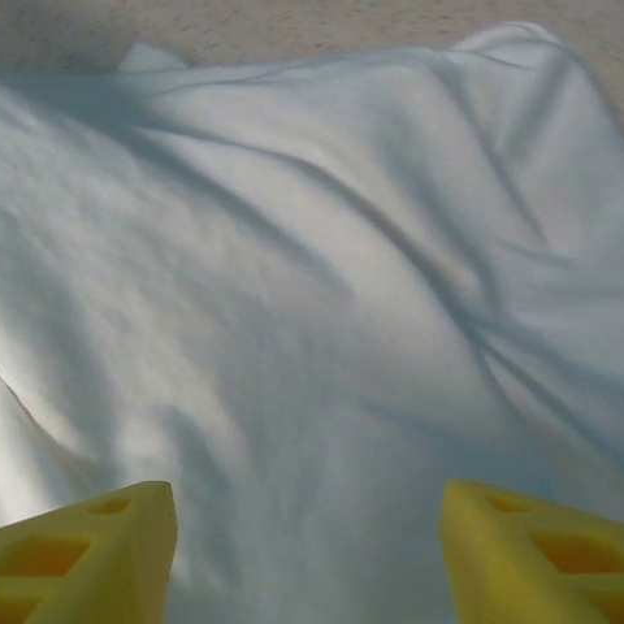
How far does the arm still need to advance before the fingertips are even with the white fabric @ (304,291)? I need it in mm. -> The white fabric @ (304,291): 98 mm.
